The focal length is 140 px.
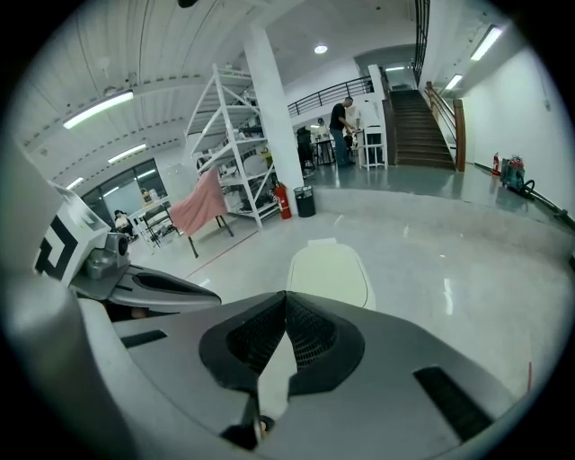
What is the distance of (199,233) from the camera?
6.461 ft

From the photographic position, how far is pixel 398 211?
3.369ft

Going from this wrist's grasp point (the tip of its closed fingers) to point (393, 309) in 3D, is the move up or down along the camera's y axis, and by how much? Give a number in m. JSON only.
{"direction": "down", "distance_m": 0.334}

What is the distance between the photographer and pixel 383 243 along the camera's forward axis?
35.34 inches

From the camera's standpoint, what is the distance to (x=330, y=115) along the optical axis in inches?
205.65

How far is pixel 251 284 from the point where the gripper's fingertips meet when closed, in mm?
859

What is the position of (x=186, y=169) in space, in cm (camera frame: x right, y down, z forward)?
(-392.8, -227.2, 431.3)

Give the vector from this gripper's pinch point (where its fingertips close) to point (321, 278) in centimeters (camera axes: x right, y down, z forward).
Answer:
(9.3, 7.6, 22.6)

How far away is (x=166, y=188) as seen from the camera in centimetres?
393.4

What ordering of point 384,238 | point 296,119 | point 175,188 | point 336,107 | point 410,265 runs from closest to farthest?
1. point 410,265
2. point 384,238
3. point 336,107
4. point 175,188
5. point 296,119

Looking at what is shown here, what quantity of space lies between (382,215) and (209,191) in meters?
1.78

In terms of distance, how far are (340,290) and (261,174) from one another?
1.54 meters

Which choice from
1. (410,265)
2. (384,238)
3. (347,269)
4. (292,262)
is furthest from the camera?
(384,238)

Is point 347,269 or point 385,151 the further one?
point 385,151

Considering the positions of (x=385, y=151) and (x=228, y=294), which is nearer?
(x=228, y=294)

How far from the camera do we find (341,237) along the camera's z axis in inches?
42.96

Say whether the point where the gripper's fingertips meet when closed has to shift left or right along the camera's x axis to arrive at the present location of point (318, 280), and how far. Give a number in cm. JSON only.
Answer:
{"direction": "right", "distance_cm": 8.5}

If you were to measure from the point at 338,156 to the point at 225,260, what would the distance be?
124.18 inches

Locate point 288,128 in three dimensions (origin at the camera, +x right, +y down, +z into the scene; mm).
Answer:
(12, -1148, 1355)

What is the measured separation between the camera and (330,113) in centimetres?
508.6

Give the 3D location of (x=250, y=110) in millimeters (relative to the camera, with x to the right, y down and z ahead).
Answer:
(-454, -1416, 1313)

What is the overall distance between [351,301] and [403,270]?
68.0 centimetres

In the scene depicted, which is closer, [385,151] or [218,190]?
[218,190]

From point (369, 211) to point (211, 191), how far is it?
166.2 centimetres

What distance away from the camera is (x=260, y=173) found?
4.993ft

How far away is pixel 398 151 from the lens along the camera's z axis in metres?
2.07

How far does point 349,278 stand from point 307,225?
3.663 feet
